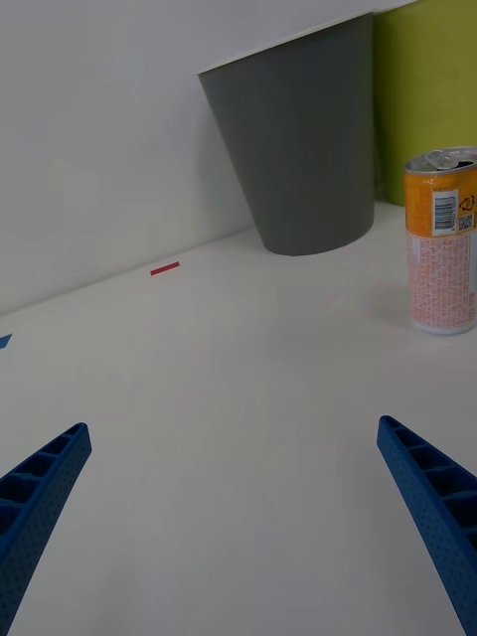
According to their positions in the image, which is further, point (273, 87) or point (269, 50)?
point (273, 87)

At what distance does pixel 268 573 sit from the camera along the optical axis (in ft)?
0.647

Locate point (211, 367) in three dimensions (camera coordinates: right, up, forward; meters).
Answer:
(-0.024, -0.043, 0.356)

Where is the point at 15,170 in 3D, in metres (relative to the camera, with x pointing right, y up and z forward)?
(-0.300, 0.203, 0.524)

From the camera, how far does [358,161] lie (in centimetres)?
44.4

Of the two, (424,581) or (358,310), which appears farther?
(358,310)

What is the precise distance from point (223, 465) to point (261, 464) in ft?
0.088

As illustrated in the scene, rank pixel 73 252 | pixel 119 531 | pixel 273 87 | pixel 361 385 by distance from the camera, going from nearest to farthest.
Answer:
pixel 119 531
pixel 361 385
pixel 273 87
pixel 73 252

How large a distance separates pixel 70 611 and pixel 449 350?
0.972ft

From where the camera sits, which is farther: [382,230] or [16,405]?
[382,230]

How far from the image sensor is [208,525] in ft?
0.749

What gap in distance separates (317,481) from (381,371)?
104 mm

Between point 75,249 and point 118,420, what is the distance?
0.357 m

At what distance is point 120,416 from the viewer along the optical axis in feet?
1.084

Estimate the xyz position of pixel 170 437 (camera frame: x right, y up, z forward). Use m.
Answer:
(-0.050, -0.089, 0.295)

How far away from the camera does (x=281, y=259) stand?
50.7 centimetres

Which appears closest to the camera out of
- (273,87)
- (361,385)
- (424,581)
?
(424,581)

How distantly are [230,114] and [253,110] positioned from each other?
31 millimetres

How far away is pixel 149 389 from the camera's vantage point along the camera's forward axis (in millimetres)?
353

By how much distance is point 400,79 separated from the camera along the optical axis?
44.3 cm

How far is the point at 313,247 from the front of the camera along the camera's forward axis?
1.612 ft

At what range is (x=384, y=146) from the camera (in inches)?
20.49

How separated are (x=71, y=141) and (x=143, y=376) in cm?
35.5
